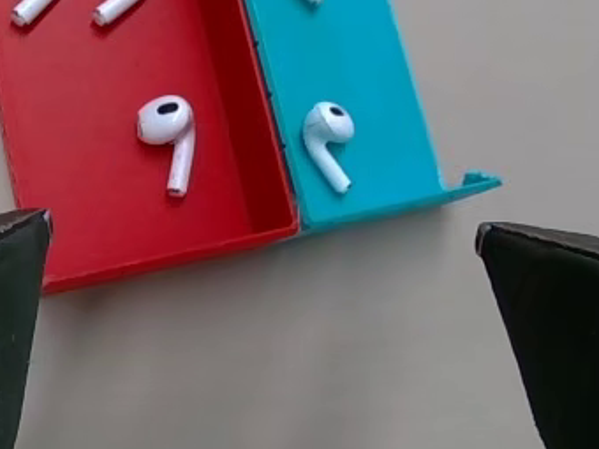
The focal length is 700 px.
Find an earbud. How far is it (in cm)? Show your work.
Location: (328, 124)
Edge pixels: (328, 103), (328, 182)
Apparent size = 182 - 103 = 79 px
True size ≈ 2.6 cm
Depth = focal length × true size / apparent size = 700 × 2.6 / 79 = 23.0 cm
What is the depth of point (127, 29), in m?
0.225
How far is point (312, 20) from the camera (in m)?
0.248
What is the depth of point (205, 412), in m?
0.204
